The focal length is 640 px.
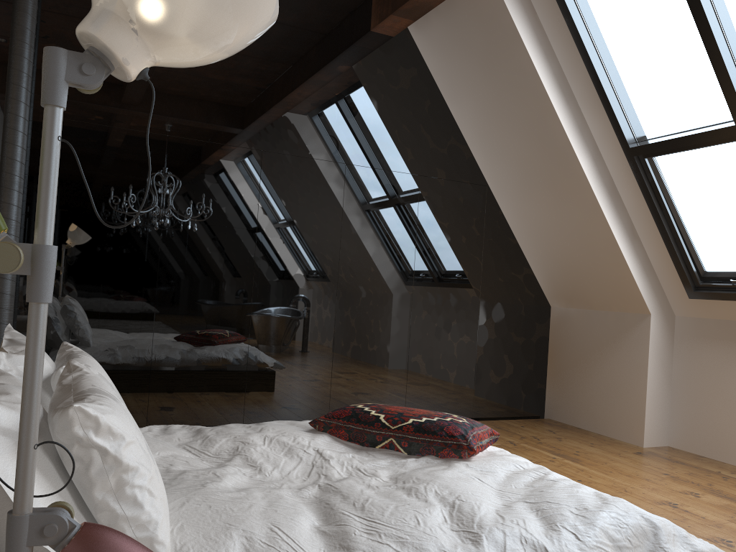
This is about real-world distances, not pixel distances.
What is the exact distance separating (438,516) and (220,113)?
11.3 ft

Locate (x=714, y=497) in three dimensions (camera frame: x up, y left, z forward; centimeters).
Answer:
(-126, -197, 362)

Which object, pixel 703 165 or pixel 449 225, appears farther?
pixel 449 225

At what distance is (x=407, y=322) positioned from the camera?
5.15 m

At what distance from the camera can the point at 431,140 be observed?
5.23 metres

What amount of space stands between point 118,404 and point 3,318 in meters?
2.62

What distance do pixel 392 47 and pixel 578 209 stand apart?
1.93 meters

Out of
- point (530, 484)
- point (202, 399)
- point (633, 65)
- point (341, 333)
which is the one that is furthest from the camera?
point (341, 333)

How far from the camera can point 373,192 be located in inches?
197

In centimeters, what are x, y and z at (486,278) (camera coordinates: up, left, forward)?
(-2, -102, 548)

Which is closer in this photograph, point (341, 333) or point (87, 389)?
point (87, 389)

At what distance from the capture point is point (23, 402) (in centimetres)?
81

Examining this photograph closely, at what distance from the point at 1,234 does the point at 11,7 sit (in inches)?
155

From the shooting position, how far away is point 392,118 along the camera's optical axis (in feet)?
16.6

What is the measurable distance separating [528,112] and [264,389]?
277cm

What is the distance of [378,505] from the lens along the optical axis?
1.88 meters

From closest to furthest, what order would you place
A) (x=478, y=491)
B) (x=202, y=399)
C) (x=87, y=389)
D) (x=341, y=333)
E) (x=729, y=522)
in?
(x=87, y=389) → (x=478, y=491) → (x=729, y=522) → (x=202, y=399) → (x=341, y=333)

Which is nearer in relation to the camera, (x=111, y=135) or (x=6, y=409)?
(x=6, y=409)

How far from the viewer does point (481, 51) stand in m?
4.62

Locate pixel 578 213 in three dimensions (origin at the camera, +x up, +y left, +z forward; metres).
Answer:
(0.47, -1.58, 4.79)

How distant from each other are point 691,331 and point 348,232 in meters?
2.69

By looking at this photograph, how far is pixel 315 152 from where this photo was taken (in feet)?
15.7

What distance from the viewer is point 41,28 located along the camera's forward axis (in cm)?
400
